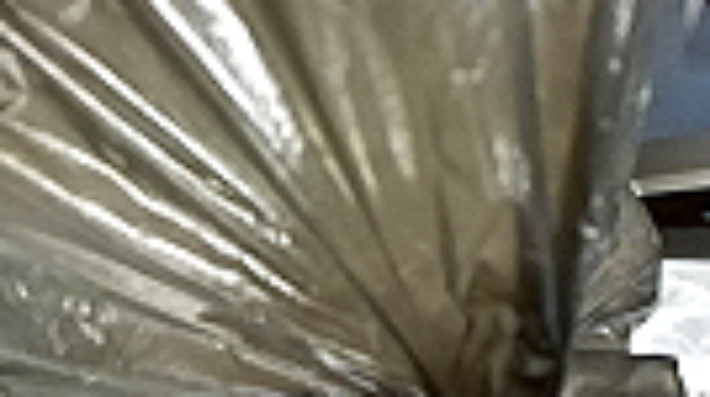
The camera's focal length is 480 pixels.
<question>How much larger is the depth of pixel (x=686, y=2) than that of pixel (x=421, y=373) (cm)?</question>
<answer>My estimate is 36.4 centimeters.</answer>
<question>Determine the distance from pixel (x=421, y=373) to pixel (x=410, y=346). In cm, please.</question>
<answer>~0.9 centimeters</answer>
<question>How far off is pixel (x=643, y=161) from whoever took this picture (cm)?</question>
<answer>That's 25.2 centimeters.</answer>
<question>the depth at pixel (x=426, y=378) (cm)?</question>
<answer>It's 13.7 centimeters away.</answer>
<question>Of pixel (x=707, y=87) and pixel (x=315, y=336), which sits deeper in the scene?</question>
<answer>It's pixel (x=707, y=87).</answer>
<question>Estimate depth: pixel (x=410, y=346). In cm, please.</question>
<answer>13.5 centimeters or so.</answer>
